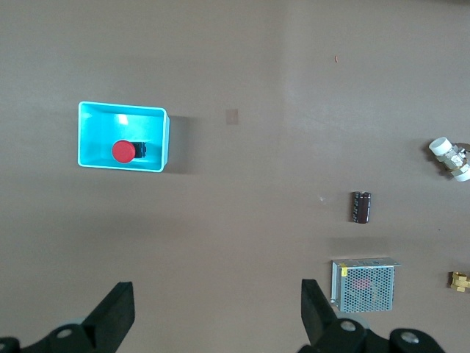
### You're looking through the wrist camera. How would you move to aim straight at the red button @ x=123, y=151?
Left: 18.1 centimetres, up: 8.1 centimetres.

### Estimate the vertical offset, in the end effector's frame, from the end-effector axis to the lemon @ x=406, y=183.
Not visible.

